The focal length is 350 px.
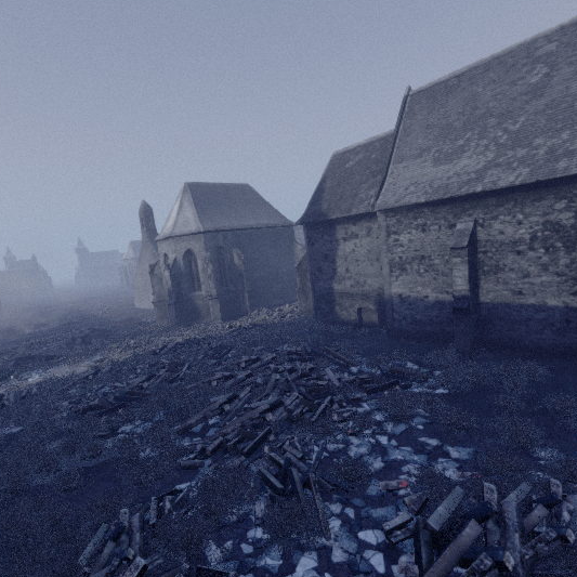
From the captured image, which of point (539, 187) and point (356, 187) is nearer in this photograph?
point (539, 187)

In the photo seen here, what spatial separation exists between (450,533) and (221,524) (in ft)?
14.7

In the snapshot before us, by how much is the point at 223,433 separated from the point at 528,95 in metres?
17.5

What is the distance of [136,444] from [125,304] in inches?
1822

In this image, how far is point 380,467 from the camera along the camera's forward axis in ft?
28.0

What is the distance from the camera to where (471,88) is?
16750 mm

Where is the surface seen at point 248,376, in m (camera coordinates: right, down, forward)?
(-1.73, 3.72, 14.70)

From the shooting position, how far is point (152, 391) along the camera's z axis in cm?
1470

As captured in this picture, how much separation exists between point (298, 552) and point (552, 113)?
1683 cm

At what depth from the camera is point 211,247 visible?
28325mm

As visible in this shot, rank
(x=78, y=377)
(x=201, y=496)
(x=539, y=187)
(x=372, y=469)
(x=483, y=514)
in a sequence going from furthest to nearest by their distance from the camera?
(x=78, y=377), (x=539, y=187), (x=372, y=469), (x=201, y=496), (x=483, y=514)

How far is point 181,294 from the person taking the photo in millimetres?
28204

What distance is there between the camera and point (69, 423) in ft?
39.8

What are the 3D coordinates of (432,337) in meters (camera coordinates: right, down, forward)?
(7.02, 2.38, 17.23)

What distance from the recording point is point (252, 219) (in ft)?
104

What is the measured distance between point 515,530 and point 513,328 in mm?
10428

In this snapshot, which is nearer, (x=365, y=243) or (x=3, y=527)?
(x=3, y=527)

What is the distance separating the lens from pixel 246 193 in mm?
33399

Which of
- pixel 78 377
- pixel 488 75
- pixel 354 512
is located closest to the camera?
pixel 354 512

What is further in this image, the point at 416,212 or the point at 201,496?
the point at 416,212

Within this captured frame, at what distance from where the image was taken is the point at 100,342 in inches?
996

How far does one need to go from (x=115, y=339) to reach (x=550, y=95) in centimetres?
2929

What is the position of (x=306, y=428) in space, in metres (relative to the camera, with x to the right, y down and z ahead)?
(0.53, 4.21, 10.50)
